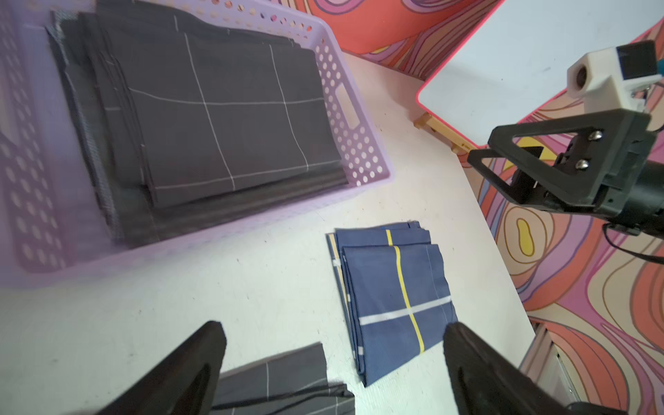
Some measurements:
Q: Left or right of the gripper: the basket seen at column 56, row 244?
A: left
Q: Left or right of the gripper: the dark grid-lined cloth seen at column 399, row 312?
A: right
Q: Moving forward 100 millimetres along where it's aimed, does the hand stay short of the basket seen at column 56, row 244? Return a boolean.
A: False
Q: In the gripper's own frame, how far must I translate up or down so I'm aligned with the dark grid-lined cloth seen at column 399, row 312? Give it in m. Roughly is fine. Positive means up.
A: -0.19
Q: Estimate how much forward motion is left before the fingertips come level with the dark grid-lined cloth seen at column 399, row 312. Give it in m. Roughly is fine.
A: 0.17
